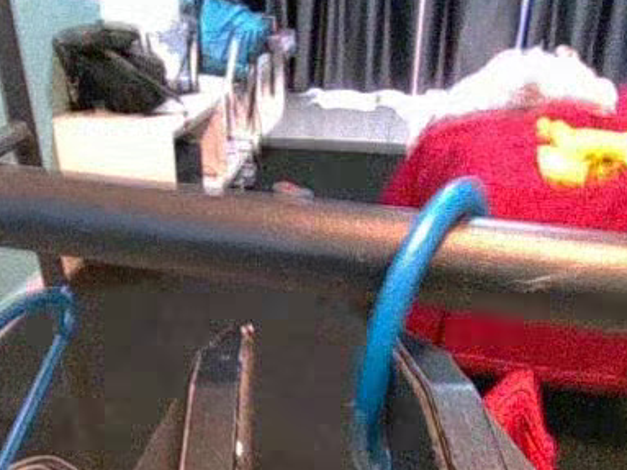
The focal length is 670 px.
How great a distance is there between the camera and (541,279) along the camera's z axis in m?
0.102

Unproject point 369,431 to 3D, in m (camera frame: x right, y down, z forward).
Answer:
(0.008, 0.029, 0.098)

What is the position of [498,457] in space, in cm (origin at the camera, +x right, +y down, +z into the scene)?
(2.1, 2.6, 7.7)

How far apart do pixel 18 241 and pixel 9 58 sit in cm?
40.4

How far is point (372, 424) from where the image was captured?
0.096 metres

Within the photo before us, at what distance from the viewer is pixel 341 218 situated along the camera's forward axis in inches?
4.29

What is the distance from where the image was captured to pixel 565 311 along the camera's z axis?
0.338 ft

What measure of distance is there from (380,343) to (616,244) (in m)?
0.042

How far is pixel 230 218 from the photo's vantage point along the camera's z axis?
110mm

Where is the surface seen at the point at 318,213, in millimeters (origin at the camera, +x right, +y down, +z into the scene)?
(1, -3, 110)

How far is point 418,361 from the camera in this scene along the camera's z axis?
0.097 meters

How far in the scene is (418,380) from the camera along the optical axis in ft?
0.300

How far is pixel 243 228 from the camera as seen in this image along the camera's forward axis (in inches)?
4.27

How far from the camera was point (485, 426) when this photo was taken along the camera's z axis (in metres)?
0.082

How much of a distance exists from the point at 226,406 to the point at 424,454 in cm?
2.5
